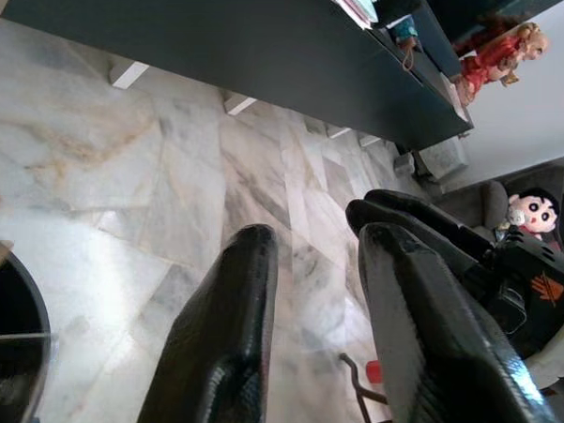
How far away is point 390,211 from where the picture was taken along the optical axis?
0.564 feet

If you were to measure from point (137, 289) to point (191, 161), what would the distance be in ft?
1.292

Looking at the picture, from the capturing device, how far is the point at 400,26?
0.951 m

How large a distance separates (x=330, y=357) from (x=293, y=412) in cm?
26.7

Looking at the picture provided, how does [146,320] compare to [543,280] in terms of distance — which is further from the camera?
[146,320]

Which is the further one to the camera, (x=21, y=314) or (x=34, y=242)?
(x=34, y=242)

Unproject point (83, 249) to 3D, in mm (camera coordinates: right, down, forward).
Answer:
(-384, 72, 738)

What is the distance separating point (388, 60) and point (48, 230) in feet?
2.753

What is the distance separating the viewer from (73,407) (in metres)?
0.632

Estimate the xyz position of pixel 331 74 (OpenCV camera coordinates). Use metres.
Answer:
(0.123, -0.339, 0.935)

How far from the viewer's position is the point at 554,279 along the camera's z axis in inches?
5.83

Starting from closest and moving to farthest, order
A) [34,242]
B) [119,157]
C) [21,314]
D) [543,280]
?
[543,280]
[21,314]
[34,242]
[119,157]

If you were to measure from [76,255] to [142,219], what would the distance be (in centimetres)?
16.9

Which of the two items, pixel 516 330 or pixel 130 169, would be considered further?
pixel 130 169

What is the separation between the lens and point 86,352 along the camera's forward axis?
676 mm

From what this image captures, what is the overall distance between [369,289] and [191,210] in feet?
3.040

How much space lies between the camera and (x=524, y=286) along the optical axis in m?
0.151

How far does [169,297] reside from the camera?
84.8 cm

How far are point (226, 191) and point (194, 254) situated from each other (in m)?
0.245

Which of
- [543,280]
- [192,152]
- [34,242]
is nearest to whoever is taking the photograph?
[543,280]

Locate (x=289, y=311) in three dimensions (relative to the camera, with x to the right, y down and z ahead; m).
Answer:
(0.023, 0.307, 1.171)

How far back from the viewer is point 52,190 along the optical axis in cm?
73.6

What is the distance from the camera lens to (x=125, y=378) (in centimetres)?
71.4
